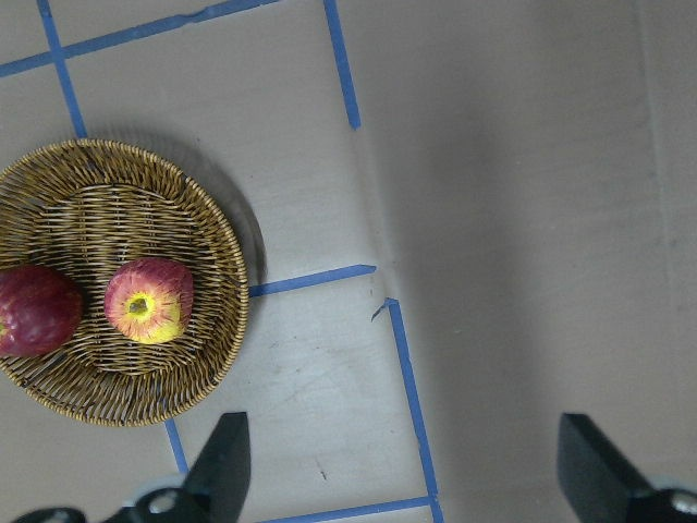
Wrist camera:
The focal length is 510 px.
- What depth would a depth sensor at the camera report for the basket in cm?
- It's about 45.2 cm away.
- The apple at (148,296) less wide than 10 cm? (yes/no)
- Yes
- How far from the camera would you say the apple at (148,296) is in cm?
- About 40.1 cm.
